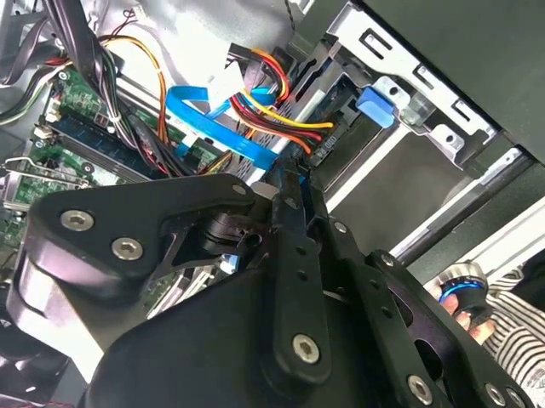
Q1. The spot at pixel column 228, row 297 and the spot at pixel column 211, row 257: which of them is farther from the lens?
A1. spot at pixel column 211, row 257

Q2. camera to the spot at pixel column 277, row 284 distance pls
[millimeters] Digits only.
A2. 75

Q3. Report the depth value at the spot at pixel column 156, row 241. [millimeters] Digits only.
A3. 75

